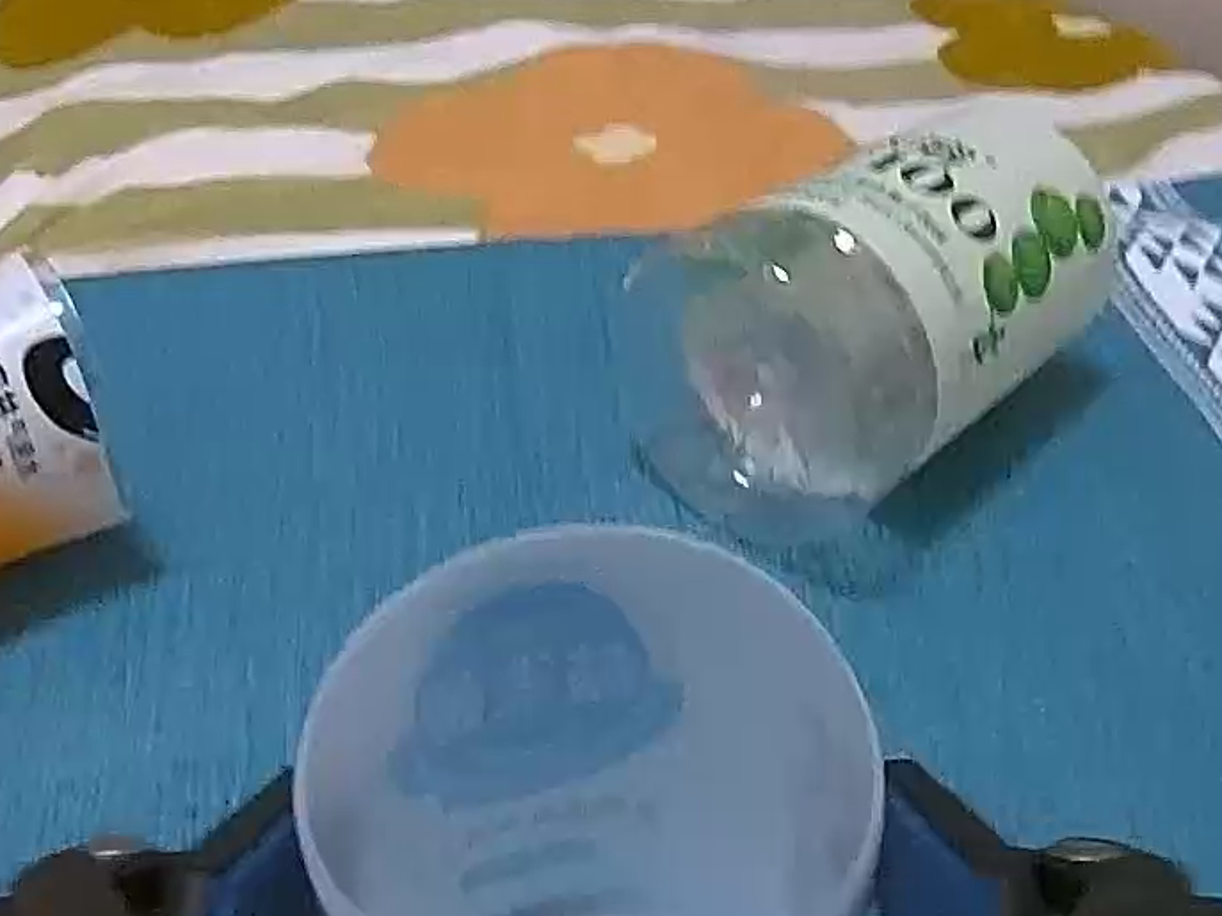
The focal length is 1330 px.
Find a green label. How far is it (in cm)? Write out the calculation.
Position in the image: (1004, 251)
Endpoints: (897, 136), (1037, 365)
Apparent size = sqrt((1037 - 897)^2 + (365 - 136)^2) = 268 px
Actual size: about 5.4 cm
Depth = focal length * actual size / apparent size = 1330 * 5.4 / 268 = 26.8 cm
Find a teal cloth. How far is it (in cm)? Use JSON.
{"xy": [312, 395], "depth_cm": 29.2}
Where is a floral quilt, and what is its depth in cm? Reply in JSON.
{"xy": [273, 57], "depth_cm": 85.8}
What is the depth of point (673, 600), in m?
0.146
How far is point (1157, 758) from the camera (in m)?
0.218
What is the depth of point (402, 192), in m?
0.734
